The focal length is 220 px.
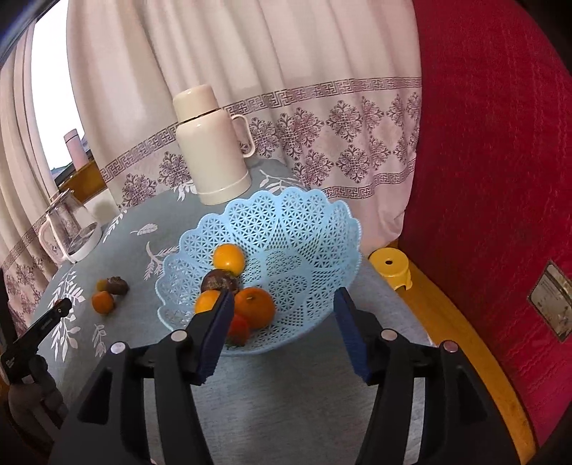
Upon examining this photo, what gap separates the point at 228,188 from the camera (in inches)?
16.87

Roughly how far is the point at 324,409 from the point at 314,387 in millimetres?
20

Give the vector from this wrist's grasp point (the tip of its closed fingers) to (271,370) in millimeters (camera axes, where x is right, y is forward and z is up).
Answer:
(-12, 25, -73)

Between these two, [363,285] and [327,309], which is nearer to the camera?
[327,309]

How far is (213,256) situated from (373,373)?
22.2 cm

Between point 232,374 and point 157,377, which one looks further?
point 232,374

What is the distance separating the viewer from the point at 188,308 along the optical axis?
204mm

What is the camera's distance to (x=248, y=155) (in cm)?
46.1

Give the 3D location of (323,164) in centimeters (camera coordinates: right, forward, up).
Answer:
(14.7, 77.9, 26.6)

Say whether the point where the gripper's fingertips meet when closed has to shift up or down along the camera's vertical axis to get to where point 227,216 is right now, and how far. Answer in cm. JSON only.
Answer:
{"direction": "up", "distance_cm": 6.2}

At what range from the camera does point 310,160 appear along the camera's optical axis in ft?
2.485

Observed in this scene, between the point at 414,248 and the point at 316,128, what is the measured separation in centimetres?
76.2

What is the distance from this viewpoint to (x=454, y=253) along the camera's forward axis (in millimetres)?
734

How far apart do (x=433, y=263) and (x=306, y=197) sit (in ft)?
3.071

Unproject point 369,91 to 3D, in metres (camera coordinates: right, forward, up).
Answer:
(0.308, 0.630, 0.521)

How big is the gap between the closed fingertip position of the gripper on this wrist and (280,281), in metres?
0.106

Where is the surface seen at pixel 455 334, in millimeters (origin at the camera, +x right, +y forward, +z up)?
(731, 651, -422)

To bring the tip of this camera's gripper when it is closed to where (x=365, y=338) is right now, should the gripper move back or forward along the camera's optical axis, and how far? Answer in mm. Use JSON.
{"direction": "back", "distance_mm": 55}

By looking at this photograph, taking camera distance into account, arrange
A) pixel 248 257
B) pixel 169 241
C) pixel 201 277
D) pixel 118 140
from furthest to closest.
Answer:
pixel 118 140 > pixel 169 241 > pixel 248 257 > pixel 201 277

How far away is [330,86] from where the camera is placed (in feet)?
1.917

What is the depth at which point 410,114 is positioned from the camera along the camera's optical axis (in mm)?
724

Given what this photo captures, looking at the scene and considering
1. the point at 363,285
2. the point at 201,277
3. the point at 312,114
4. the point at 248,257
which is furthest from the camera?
the point at 312,114

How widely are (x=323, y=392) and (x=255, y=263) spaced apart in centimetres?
17.4

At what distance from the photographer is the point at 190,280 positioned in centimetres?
23.5

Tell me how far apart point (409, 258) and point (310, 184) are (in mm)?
695

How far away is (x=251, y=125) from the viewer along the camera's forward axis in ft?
2.090

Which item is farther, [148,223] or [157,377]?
[148,223]
